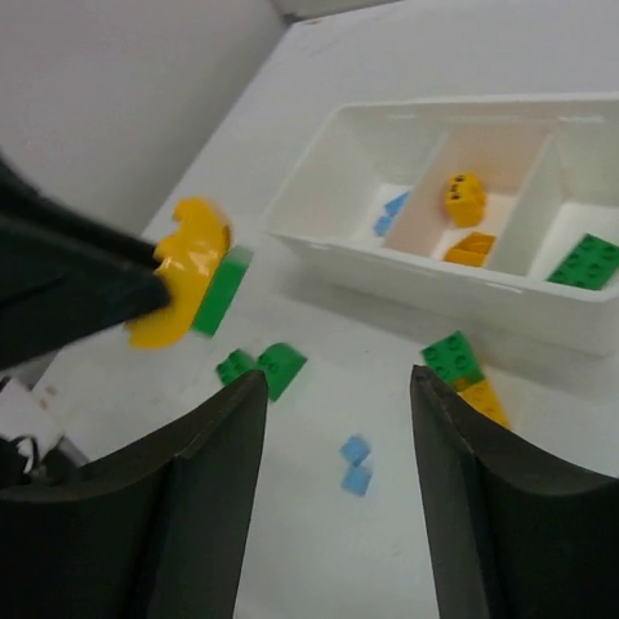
Trading the positions of the blue brick seen at [355, 450] and the green brick seen at [595, 258], which of them, the green brick seen at [595, 258] or the blue brick seen at [355, 450], moves to the left? -> the green brick
In OpenGL-style texture coordinates with v = 0 at the bottom of the image, which has the greater v, the blue brick seen at [355, 450] or the green brick seen at [595, 258]? -> the green brick
Reading the image from left to right, which do you come to first, the yellow brick seen at [480, 396] or the blue brick seen at [355, 450]? -> the blue brick
Which side of the green brick seen at [595, 258] do I put my fingers on to slide it farther from the gripper, left or right, in the camera view? -> left
